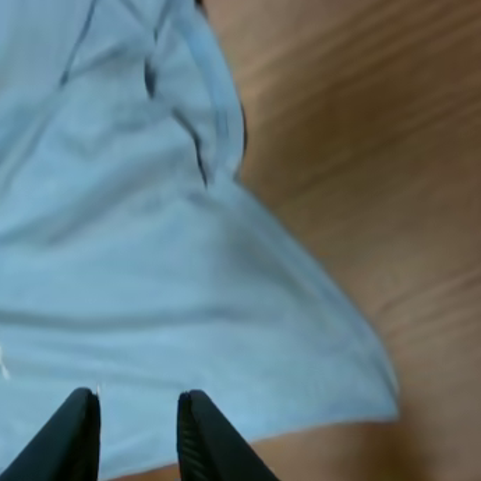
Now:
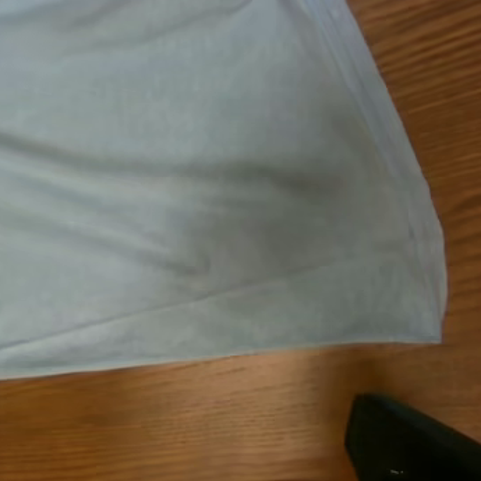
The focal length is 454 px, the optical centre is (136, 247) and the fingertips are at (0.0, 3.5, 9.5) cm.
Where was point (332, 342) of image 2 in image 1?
[315, 424]
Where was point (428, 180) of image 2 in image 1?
[349, 295]
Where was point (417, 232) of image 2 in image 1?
[354, 333]
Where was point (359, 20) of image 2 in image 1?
[257, 197]
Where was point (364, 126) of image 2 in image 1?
[286, 266]
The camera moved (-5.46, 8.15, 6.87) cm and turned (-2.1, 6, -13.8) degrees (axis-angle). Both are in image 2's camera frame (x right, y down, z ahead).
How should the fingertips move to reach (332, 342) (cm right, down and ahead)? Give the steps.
Same point in image 1: (315, 424)
Lens distortion: small
Corrected for the turn = (315, 424) rotated by (2.1, -6, 13.8) degrees = (218, 431)
Parallax in x = 218 - 332 = -114 px
Pixels from centre = 218 - 136 = 82 px
Depth = (focal length × move right - pixels from centre × move ahead) / parallax = (454 × (-5.46) - 82 × 6.87) / (-114) = (-2478.84 - 563.34) / (-114) = -3042.18 / (-114) = 26.7 cm
Right of the camera = (x - centre x) × depth / focal length = (332 - 136) × 26.7 / 454 = 11.5 cm
Down from the camera = (y - centre y) × depth / focal length = (342 - 247) × 26.7 / 454 = 5.6 cm
Offset = (right, down, depth) - fingertips = (11.5, 5.6, 26.7) - (0.0, 3.5, 9.5) = (11.5, 2.1, 17.2) cm
Between the fingers? no
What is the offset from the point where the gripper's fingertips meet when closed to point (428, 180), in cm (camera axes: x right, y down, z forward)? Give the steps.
Same point in image 1: (349, 295)
Lens distortion: small
Corrected for the turn = (349, 295) rotated by (2.1, -6, 13.8) degrees = (278, 318)
Parallax in x = 278 - 428 = -150 px
Pixels from centre = 278 - 136 = 142 px
Depth = (focal length × move right - pixels from centre × move ahead) / parallax = (454 × (-5.46) - 142 × 6.87) / (-150) = (-2478.84 - 975.54) / (-150) = -3454.38 / (-150) = 23.0 cm
Right of the camera ≈ 14.9 cm
Down from the camera ≈ -3.5 cm
Offset = (right, down, depth) - fingertips = (14.9, -3.5, 23.0) - (0.0, 3.5, 9.5) = (14.9, -7.0, 13.5) cm
Between the fingers? no
